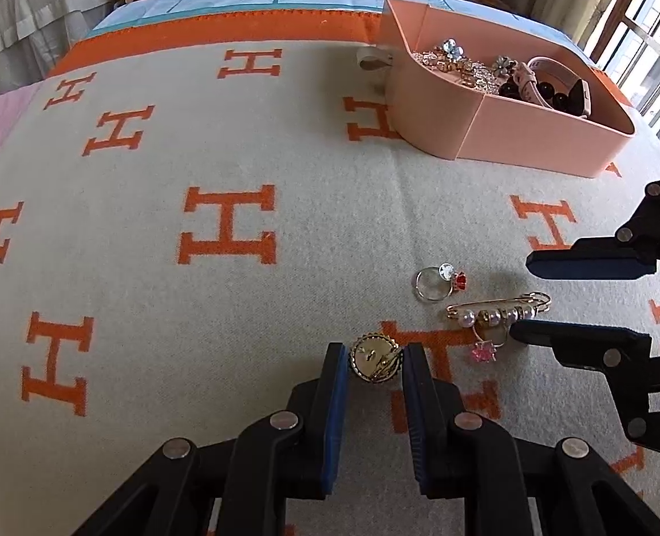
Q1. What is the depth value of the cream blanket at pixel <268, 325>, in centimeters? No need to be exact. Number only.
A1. 14

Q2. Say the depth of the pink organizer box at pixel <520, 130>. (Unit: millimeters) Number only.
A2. 164

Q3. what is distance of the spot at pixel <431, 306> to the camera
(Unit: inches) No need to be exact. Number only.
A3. 6

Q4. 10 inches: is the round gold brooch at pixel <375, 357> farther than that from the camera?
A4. No.

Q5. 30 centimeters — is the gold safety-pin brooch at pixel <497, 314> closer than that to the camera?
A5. Yes.

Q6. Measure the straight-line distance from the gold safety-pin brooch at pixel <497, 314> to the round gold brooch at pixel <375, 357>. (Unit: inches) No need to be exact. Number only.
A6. 2

